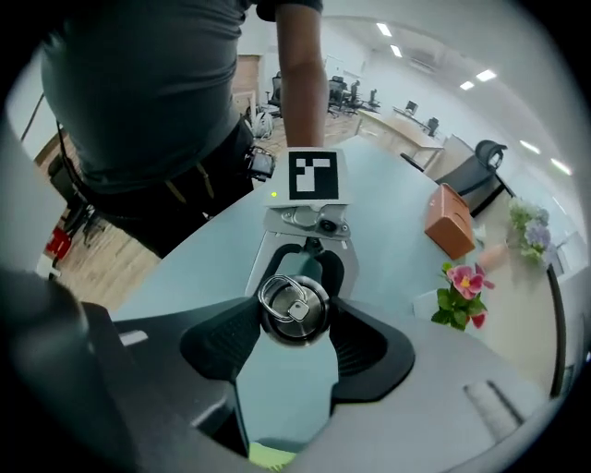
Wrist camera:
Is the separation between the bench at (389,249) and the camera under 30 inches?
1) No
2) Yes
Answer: 2) Yes
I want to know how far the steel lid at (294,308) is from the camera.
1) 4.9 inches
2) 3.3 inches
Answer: 2) 3.3 inches
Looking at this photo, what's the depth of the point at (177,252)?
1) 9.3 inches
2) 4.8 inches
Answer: 1) 9.3 inches
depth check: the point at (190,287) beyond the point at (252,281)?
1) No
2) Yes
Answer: 2) Yes
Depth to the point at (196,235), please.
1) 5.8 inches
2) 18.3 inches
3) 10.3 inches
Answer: 3) 10.3 inches
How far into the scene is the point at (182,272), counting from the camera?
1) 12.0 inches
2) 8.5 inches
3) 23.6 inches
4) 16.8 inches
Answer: 2) 8.5 inches
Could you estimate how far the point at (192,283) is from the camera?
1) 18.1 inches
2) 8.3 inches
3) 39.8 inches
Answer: 2) 8.3 inches
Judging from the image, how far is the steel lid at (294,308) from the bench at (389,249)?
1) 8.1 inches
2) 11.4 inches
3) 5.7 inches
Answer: 2) 11.4 inches
